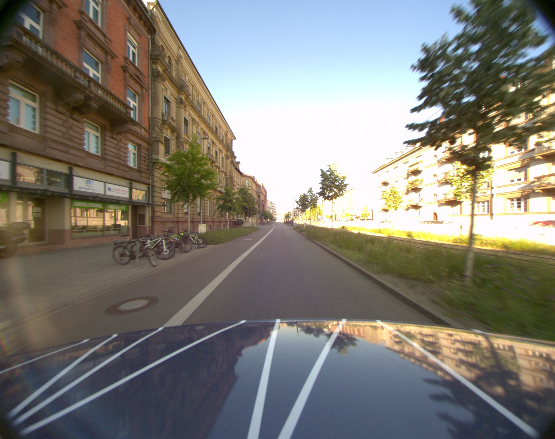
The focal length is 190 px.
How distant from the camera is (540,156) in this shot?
720 inches

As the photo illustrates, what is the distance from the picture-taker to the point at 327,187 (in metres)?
13.2

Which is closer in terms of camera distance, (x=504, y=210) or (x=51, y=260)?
(x=51, y=260)

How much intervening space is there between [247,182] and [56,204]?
54934 millimetres

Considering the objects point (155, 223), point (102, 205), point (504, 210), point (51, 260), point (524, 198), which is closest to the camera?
point (51, 260)

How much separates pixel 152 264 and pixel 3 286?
3072mm

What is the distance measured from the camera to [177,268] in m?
7.06

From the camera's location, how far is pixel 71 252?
9.01 m

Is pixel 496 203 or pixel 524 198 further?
pixel 496 203

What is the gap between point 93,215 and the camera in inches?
493

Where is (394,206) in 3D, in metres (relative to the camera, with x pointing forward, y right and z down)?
(23.31, 13.89, -1.84)

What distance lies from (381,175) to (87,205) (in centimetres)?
5510

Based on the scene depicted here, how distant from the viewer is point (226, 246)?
12951 millimetres

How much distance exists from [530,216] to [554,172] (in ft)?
14.3

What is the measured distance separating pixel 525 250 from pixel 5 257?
72.1ft

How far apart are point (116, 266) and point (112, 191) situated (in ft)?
27.8

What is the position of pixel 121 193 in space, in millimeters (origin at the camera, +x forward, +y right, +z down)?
(12921, -10418, -1835)

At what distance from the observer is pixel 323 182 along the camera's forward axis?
13106 mm

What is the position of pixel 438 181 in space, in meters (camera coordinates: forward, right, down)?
(31.37, 25.69, -6.50)

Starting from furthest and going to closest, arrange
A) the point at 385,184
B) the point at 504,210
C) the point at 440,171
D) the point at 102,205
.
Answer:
the point at 385,184, the point at 440,171, the point at 504,210, the point at 102,205

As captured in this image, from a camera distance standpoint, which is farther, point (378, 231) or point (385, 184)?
point (385, 184)

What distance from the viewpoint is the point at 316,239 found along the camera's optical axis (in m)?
13.7

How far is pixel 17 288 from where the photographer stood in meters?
4.65
